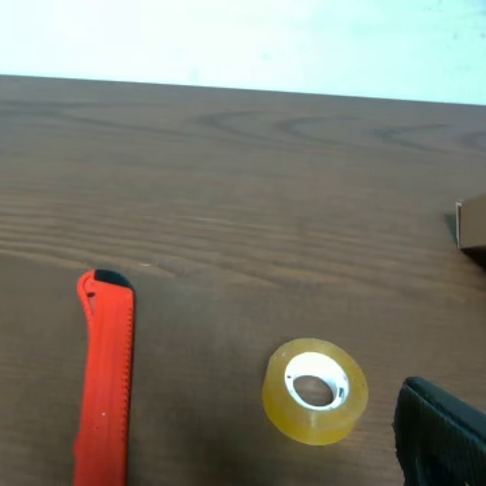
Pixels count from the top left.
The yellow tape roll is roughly 5 centimeters across.
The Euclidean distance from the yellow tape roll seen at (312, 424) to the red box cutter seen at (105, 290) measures 14 centimeters.
